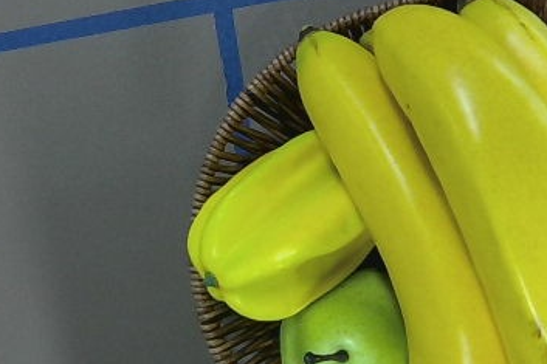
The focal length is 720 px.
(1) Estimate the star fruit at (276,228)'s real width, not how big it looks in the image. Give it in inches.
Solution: Looks like 2.7 in.
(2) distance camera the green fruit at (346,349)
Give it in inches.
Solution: Roughly 11.3 in from the viewpoint.
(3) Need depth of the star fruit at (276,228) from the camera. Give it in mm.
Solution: Looks like 290 mm.
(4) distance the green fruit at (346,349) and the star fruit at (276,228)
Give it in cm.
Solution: About 5.6 cm, straight-line.
